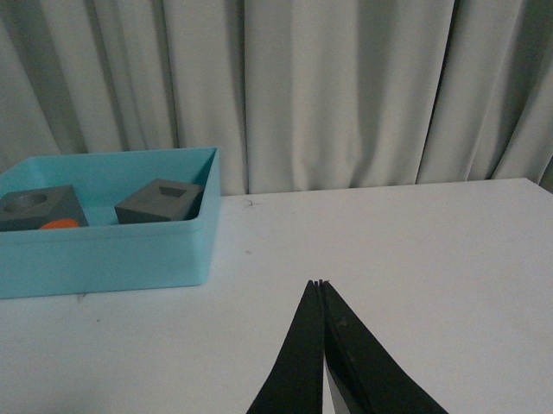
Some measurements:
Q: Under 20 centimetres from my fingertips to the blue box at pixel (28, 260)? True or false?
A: false
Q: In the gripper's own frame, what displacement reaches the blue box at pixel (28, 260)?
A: 30.0 centimetres left, 18.1 centimetres down, 23.9 centimetres forward
